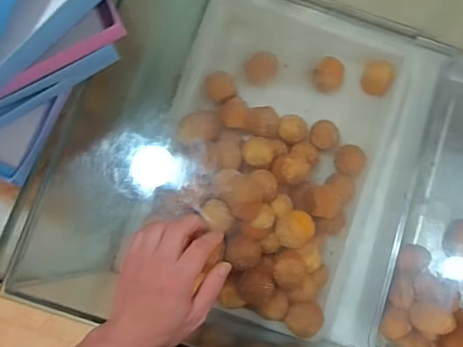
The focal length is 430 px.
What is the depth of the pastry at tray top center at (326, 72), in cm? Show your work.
Endpoints: (327, 56), (327, 93)
Real size ≈ 7.0 cm
Apparent size = 93 - 56 = 37 px
Distance from the camera = focal length × real size / apparent size = 430 × 7.0 / 37 = 81.4 cm
